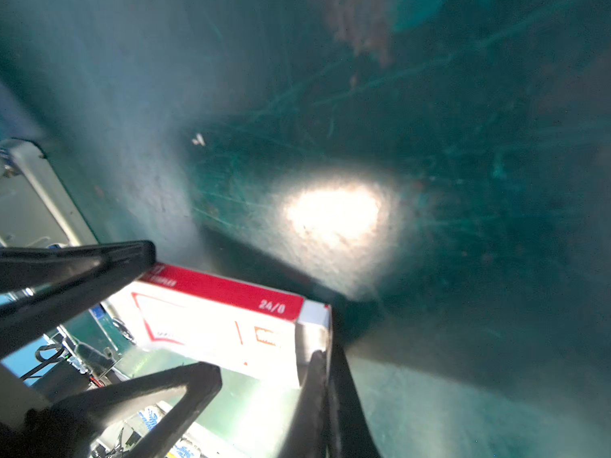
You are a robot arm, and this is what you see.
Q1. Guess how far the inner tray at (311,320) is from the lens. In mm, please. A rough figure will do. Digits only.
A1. 85

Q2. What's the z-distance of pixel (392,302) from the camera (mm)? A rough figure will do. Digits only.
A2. 74

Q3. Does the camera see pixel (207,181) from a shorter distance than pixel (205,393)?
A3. Yep.

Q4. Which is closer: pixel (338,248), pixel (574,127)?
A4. pixel (574,127)

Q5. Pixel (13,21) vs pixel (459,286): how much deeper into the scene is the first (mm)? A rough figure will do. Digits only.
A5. 27

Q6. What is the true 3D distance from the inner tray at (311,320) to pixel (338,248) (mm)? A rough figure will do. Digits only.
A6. 25

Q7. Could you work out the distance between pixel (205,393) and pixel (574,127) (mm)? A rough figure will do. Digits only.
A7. 143

